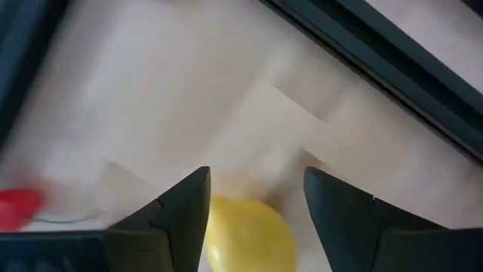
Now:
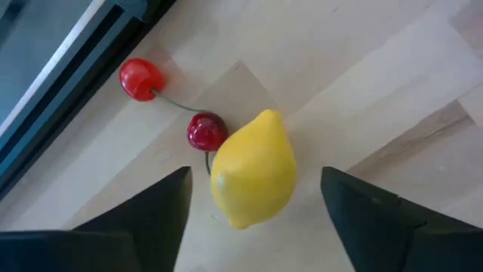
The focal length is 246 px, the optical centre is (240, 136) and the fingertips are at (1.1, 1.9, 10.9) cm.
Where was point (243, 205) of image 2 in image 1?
out of view
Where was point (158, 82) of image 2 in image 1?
[32, 207]
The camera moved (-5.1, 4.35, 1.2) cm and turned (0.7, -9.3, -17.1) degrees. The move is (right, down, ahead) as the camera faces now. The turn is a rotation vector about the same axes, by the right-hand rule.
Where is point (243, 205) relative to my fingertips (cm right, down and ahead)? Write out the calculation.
Same point in image 1: out of view, so can't triangulate
Estimated depth ≈ 11.4 cm
Right of the camera = (x − centre x) × depth / focal length = (243 − 240) × 11.4 / 246 = 0.1 cm
Down from the camera = (y − centre y) × depth / focal length = (205 − 136) × 11.4 / 246 = 3.2 cm
Offset = (right, down, depth) − fingertips = (0.1, 3.2, 11.4) − (1.1, 1.9, 10.9) = (-1.0, 1.3, 0.5) cm
Would the fingertips close on that exact spot? maybe
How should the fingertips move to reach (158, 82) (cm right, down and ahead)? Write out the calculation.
Same point in image 1: (32, 207)
Lens distortion: small
With the camera's turn undone = (32, 207) rotated by (-0.7, 9.3, 17.1) degrees = (82, 150)
Shift in x = 82 − 158 = -76 px
Pixels from centre = 82 − 240 = -158 px
Depth = (focal length × move right − pixels from centre × move ahead) / shift = (246 × (-5.1) − (-158) × 1.2) / (-76) = (-1254.6 − (-189.6)) / (-76) = -1065 / (-76) = 14.0 cm
Right of the camera = (x − centre x) × depth / focal length = (158 − 240) × 14.0 / 246 = -4.7 cm
Down from the camera = (y − centre y) × depth / focal length = (82 − 136) × 14.0 / 246 = -3.1 cm
Offset = (right, down, depth) − fingertips = (-4.7, -3.1, 14.0) − (1.1, 1.9, 10.9) = (-5.8, -5.0, 3.1) cm
Would the fingertips close on that exact spot? no
